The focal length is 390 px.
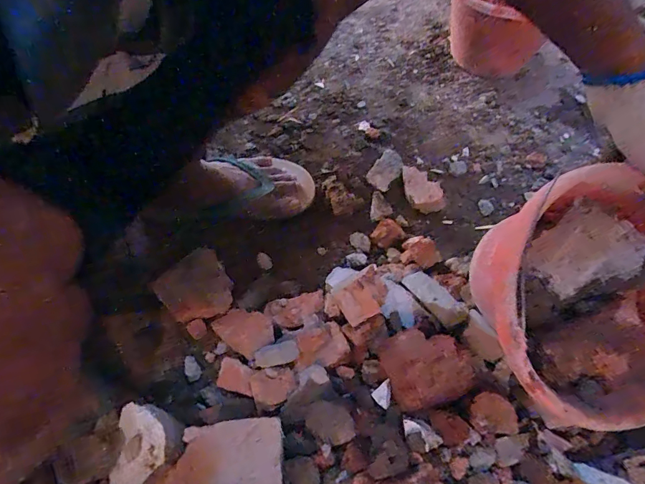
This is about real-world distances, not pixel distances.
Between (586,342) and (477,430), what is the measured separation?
147mm

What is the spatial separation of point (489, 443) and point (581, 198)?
27.5 centimetres

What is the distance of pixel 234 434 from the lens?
0.396m

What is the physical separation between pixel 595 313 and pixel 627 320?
2.7 centimetres

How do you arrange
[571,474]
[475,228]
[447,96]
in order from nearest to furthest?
[571,474] → [475,228] → [447,96]

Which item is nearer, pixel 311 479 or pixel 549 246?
pixel 311 479

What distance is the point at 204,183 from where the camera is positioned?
1.836 ft

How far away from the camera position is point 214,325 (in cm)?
51.6

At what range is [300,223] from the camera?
62.6cm

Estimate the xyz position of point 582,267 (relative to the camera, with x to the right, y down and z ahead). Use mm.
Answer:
(270, 26, 405)

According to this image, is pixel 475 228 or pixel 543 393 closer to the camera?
pixel 543 393

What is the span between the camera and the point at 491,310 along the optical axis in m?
0.378

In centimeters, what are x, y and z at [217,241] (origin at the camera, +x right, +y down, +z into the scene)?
(-14.7, -0.1, 55.7)

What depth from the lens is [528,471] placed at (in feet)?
1.336

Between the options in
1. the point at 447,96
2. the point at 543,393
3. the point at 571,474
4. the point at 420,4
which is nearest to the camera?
the point at 543,393

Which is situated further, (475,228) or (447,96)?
(447,96)

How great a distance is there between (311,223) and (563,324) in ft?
1.209

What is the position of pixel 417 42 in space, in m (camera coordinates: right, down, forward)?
(0.199, -0.417, 0.820)

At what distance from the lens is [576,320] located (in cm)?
38.2

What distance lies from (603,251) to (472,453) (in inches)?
9.90

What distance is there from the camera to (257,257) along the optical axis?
1.908ft

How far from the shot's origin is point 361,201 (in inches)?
25.23

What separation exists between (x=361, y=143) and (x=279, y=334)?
37.5cm
